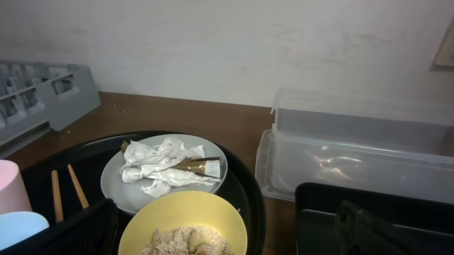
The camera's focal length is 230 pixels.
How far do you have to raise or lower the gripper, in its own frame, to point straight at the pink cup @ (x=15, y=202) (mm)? Down 101 mm
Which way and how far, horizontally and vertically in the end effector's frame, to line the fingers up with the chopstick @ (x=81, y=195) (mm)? Left 206 mm, then down 153 mm
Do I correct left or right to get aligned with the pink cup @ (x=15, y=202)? Left
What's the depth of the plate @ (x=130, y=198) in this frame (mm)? ~324 mm
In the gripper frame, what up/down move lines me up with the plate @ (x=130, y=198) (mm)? Down 155 mm
